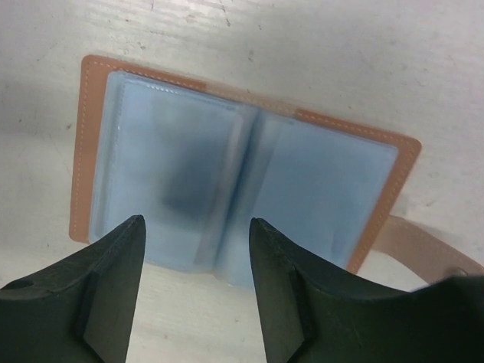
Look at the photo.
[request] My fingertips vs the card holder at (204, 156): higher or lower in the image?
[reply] lower
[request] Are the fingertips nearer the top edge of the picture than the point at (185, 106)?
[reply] no
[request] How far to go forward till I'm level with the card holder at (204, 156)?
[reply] 28 mm
